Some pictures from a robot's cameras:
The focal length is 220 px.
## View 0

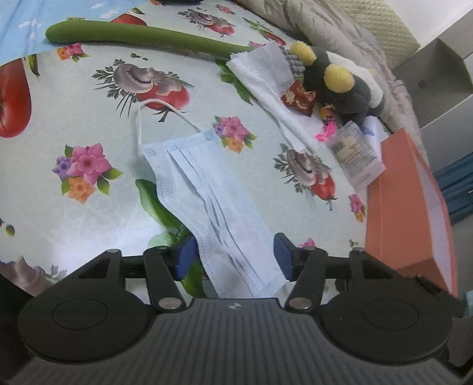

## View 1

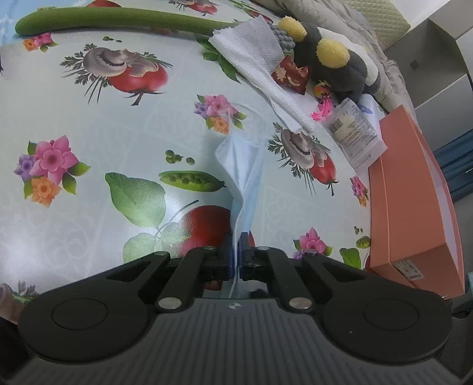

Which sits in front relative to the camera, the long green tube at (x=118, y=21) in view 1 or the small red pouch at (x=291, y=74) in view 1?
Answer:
long green tube
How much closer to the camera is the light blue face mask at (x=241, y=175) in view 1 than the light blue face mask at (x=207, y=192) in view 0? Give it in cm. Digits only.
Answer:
5
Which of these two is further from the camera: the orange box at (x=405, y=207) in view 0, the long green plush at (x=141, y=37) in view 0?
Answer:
orange box
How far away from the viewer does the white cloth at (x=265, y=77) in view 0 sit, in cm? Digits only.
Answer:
33
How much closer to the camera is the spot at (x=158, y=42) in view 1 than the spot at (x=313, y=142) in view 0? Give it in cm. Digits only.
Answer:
10
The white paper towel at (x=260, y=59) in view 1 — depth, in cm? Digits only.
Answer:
29
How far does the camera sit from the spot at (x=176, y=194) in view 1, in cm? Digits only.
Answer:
17
